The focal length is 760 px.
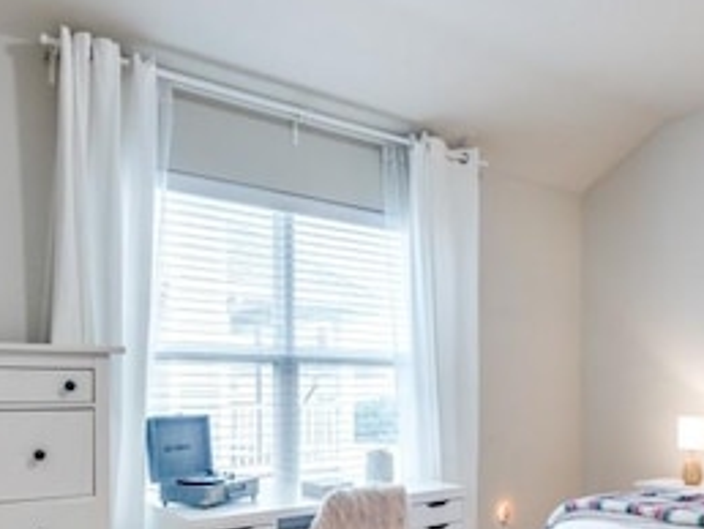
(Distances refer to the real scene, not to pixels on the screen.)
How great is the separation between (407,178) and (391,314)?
69 cm

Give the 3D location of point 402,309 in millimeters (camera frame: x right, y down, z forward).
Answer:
(272, 248, 3896)

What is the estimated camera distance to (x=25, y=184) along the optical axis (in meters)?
3.10

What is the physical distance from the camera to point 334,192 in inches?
151

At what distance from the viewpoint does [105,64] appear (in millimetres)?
3186

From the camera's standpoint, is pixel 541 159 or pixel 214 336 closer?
pixel 214 336

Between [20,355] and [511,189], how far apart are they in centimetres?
296

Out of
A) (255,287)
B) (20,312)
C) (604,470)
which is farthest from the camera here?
(604,470)

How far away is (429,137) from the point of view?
13.3 feet

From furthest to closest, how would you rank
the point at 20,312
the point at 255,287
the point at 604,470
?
the point at 604,470, the point at 255,287, the point at 20,312

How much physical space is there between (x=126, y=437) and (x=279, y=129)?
1.56 meters

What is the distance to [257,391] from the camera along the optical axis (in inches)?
139

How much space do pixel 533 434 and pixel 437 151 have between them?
175 centimetres

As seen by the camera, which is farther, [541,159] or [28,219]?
[541,159]

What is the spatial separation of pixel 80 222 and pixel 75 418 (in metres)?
0.82

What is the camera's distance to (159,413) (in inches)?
128

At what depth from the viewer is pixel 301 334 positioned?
3689 millimetres

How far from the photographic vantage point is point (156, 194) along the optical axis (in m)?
3.28

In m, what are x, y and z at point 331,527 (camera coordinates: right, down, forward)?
(-0.07, 0.98, 2.74)

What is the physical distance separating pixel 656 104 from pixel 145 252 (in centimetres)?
281

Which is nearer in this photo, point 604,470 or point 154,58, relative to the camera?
point 154,58

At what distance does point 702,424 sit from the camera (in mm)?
3676

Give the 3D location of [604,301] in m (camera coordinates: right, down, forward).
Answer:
(1.59, 0.24, 4.63)
